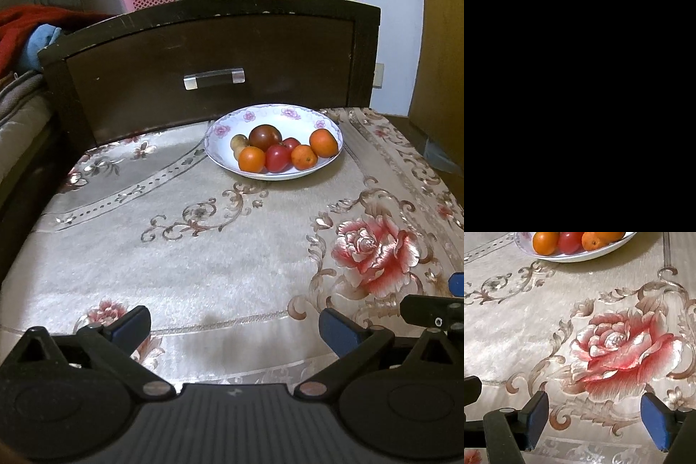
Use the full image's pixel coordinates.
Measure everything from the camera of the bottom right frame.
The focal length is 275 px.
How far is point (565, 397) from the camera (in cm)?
22.7
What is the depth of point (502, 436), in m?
0.075
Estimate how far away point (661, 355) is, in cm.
23.1
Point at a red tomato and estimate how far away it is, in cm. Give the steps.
Position in the image: (569, 240)
Opposite edges: (558, 240), (581, 241)
Size in pixels = √((581 − 558)² + (241 − 240)²) = 23 px
Actual size ≈ 2.7 cm
Depth = focal length × actual size / size in pixels = 275 × 2.7 / 23 = 32.3 cm
